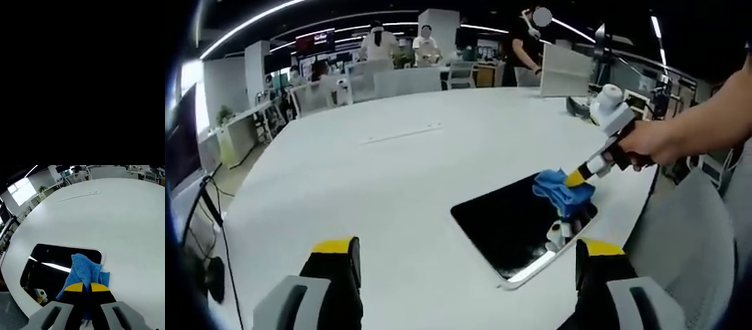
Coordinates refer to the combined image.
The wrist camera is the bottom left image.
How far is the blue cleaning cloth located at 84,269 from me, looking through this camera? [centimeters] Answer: 11
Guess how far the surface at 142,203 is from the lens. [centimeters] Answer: 21
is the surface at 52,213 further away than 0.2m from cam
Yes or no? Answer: Yes.
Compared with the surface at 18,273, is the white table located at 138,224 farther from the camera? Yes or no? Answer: No.
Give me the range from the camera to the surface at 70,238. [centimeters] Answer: 21
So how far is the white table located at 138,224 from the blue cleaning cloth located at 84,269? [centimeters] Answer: 18
